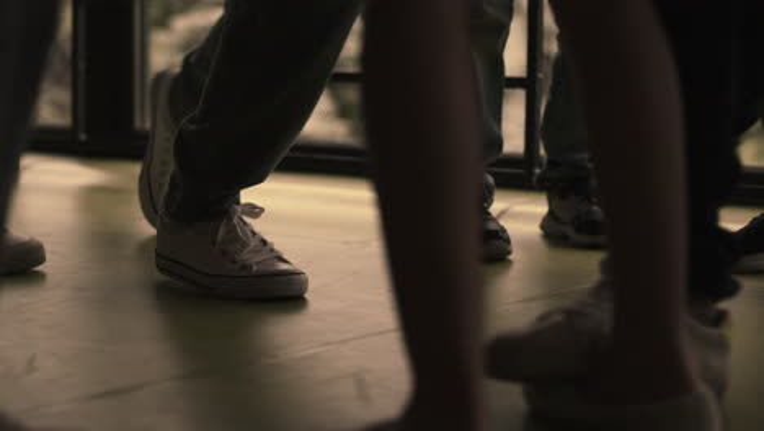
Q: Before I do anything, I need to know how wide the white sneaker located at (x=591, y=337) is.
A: 0.09 m
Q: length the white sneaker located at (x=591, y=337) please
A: 0.26 m
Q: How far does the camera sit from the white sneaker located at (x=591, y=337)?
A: 2.04 m
